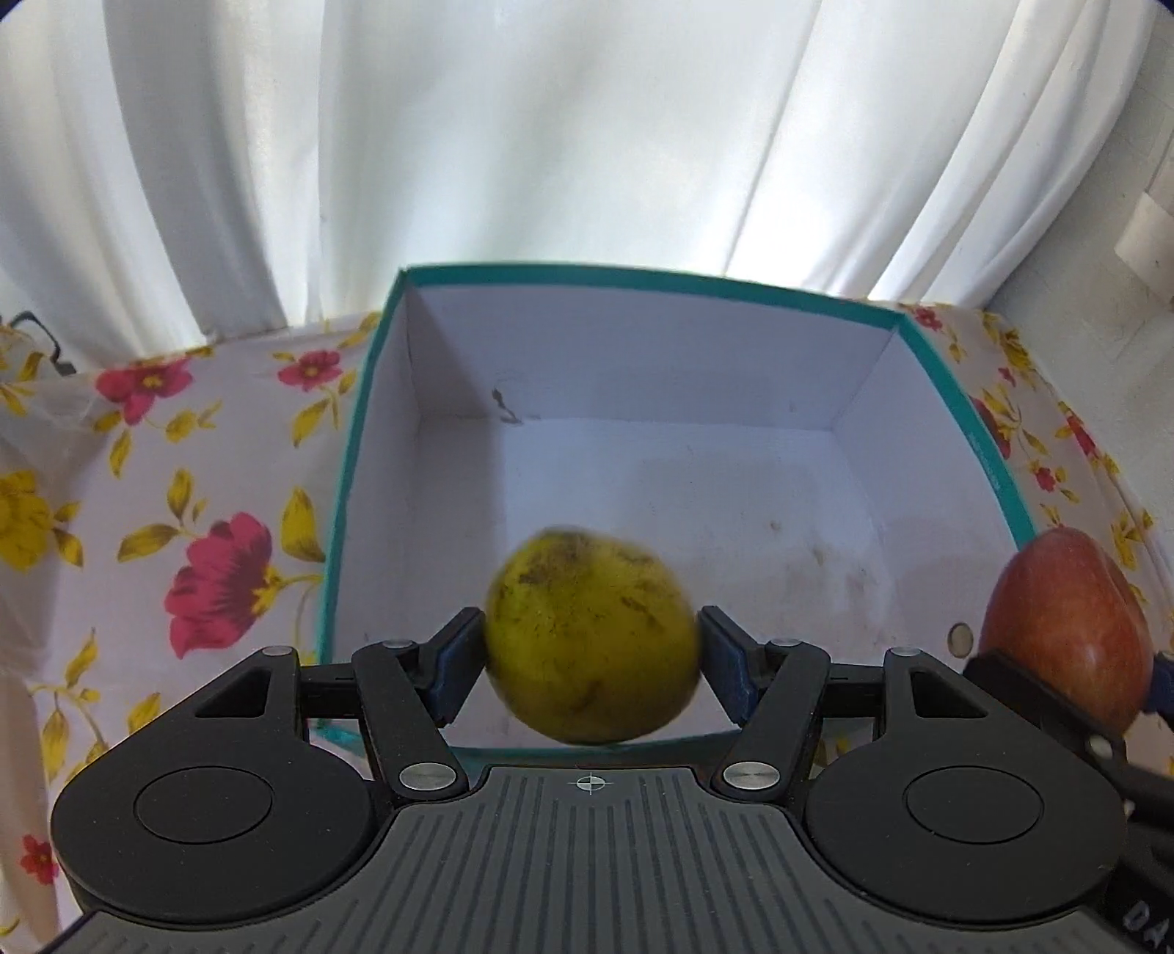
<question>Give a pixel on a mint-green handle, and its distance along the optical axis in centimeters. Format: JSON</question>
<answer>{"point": null, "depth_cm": null}</answer>
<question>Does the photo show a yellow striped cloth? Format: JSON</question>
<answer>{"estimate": false}</answer>
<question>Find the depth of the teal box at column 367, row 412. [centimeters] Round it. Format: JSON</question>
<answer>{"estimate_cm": 20}</answer>
